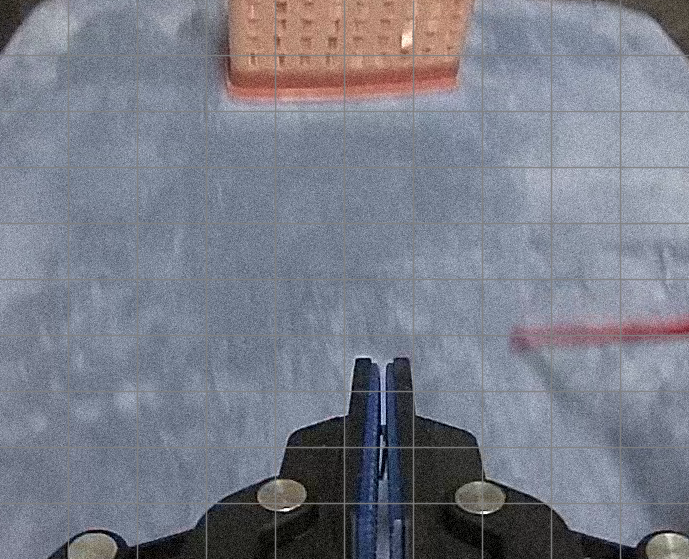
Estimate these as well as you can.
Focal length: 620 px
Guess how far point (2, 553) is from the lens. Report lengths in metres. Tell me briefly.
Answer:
Roughly 0.231 metres.
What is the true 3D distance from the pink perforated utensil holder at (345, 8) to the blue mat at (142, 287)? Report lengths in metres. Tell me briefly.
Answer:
0.232 metres or so.
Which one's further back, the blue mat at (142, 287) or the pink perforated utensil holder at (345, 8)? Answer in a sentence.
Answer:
That would be the pink perforated utensil holder.
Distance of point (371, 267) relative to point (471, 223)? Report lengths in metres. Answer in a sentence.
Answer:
That's roughly 0.075 metres.
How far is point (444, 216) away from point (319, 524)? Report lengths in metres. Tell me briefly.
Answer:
About 0.315 metres, straight-line.
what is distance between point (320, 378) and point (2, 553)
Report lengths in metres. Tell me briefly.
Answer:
0.182 metres
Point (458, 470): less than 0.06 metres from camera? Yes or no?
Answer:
no
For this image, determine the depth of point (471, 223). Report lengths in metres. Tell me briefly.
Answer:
Roughly 0.379 metres.
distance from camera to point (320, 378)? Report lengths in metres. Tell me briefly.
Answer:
About 0.305 metres.
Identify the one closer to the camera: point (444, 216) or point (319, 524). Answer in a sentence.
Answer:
Point (319, 524) is closer to the camera.
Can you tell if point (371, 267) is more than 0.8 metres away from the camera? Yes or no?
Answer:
no
